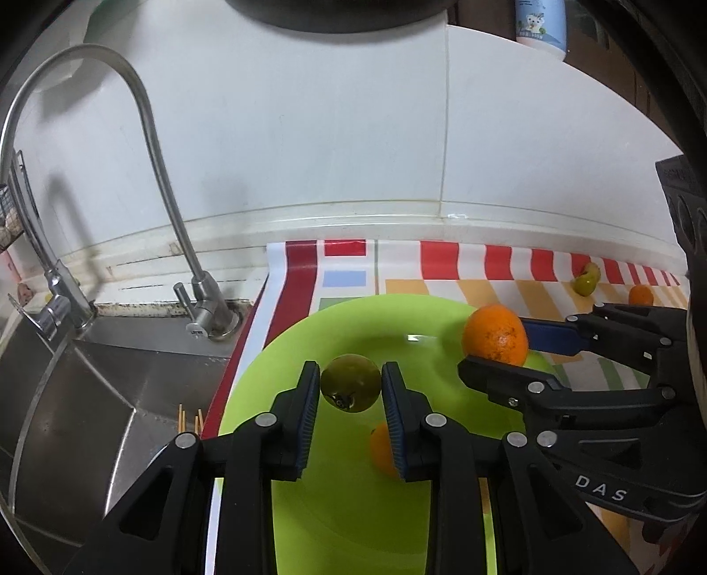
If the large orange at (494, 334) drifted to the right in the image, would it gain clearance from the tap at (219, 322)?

yes

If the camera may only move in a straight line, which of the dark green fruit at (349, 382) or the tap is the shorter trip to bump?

the dark green fruit

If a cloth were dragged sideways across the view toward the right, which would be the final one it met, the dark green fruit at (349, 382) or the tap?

the dark green fruit

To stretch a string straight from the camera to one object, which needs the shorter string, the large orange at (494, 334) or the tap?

the large orange

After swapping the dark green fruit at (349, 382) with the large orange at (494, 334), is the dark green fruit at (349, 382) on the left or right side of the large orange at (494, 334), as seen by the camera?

right

